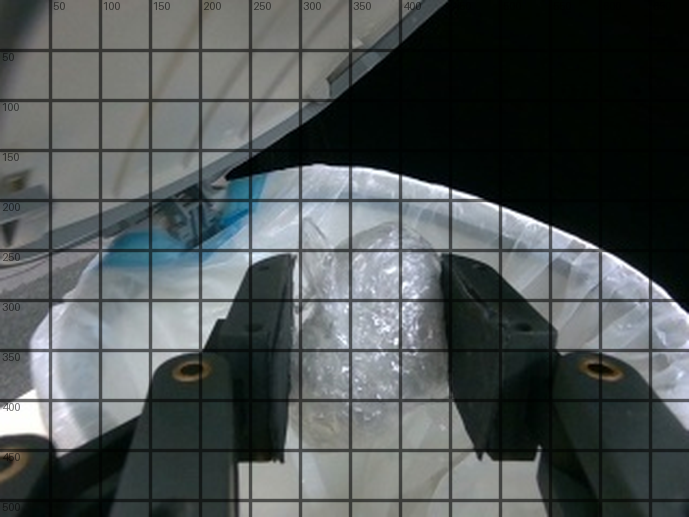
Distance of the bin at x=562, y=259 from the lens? 20.9 cm
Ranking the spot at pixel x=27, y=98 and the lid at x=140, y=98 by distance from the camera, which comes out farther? the lid at x=140, y=98
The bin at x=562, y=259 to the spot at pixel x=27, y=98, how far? 20.1 cm
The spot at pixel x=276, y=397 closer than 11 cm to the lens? yes
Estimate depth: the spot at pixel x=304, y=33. 15.9 cm
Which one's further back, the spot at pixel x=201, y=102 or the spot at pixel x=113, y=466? the spot at pixel x=201, y=102
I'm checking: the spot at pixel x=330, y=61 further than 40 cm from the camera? no
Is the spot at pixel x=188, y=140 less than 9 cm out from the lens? no
